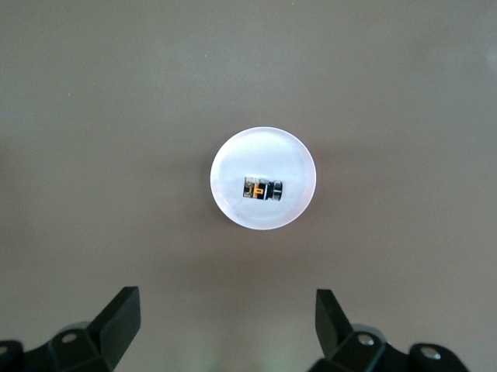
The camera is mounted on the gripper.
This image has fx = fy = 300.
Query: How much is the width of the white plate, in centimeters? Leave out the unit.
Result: 18
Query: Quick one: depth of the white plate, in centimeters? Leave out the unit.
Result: 53
